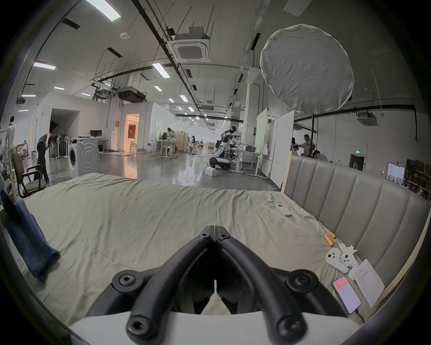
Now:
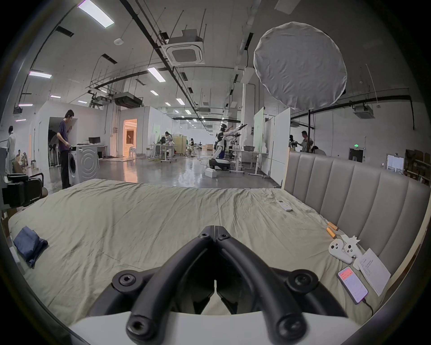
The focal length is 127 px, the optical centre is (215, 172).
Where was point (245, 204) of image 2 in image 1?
[244, 207]
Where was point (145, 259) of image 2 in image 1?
[139, 260]
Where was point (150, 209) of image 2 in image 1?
[148, 207]
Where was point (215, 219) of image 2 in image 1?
[213, 221]
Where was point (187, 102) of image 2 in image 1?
[191, 99]
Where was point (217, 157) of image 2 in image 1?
[218, 156]
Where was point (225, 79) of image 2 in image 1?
[229, 78]
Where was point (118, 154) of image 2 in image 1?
[119, 148]
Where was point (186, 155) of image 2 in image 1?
[187, 153]
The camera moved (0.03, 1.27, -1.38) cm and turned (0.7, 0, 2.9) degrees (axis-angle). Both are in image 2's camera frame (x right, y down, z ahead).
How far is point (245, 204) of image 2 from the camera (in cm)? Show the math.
Same point in image 1: (244, 207)
Lens distortion: small
Without the rotation = (244, 207) rotated by (-0.7, 0, -2.9) degrees = (246, 207)
Shift in y = 207 - 204 = 3 px, too small to triangulate
Estimated depth: about 76.3 cm
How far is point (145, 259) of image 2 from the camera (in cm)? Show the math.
Same point in image 1: (139, 260)
Lens distortion: too large to triangulate
Estimated depth: about 29.9 cm
